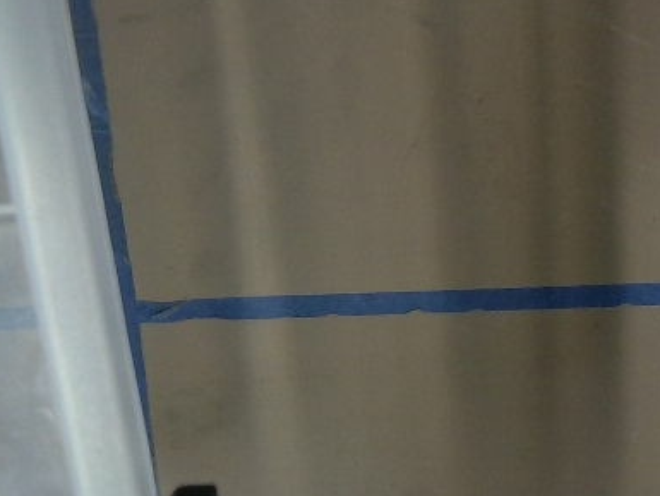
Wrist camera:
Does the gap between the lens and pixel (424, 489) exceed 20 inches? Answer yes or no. No.
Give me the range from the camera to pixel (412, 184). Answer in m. Approx. 0.315 metres.
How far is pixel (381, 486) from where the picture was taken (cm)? Approx. 35.8 centimetres.
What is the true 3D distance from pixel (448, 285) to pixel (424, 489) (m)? Approx. 0.097 metres.
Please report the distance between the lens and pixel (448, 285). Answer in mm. Approx. 327 millimetres.
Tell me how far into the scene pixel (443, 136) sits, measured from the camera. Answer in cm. Approx. 30.8 centimetres.
